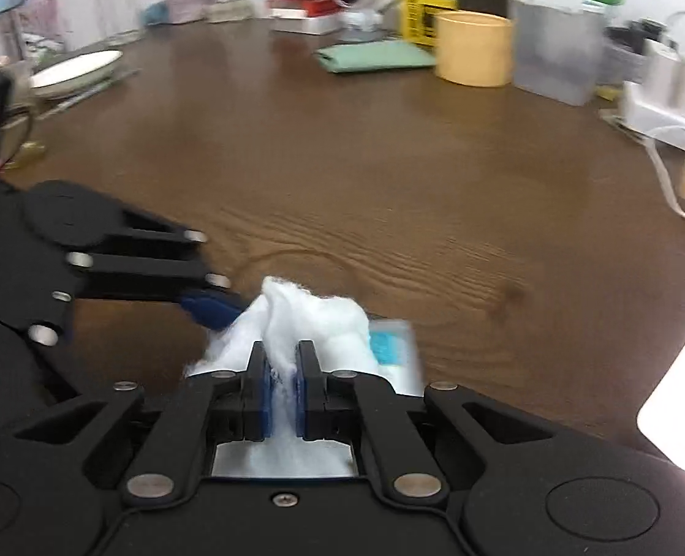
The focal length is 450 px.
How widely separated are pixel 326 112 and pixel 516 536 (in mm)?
426

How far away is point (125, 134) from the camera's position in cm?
42.0

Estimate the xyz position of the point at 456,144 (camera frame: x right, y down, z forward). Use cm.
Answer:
(9.8, -11.0, 36.6)

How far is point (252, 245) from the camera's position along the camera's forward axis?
27.4cm

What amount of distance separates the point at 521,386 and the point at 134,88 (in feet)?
1.955

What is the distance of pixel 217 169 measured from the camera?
350 millimetres

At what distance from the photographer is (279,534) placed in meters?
0.050

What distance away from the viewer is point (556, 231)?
276 millimetres

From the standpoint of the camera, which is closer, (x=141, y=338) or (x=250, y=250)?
(x=141, y=338)

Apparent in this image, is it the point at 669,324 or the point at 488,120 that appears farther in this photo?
the point at 488,120

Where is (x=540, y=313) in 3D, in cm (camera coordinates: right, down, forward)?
(10.5, 2.0, 22.5)

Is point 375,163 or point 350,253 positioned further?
point 375,163

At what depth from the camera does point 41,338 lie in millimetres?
119

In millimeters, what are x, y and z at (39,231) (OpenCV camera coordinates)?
(-111, -16, 142)

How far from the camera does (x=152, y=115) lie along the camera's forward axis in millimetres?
454

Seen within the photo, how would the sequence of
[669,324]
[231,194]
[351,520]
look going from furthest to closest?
1. [231,194]
2. [669,324]
3. [351,520]

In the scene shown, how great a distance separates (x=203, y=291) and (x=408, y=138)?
0.843 ft

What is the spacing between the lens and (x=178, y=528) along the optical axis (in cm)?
4.8

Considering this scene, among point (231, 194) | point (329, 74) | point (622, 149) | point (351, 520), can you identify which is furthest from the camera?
point (329, 74)

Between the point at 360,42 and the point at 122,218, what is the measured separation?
0.579 metres

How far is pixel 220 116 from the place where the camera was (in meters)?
0.434

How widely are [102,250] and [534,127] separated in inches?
15.29

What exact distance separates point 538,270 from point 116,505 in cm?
24.7
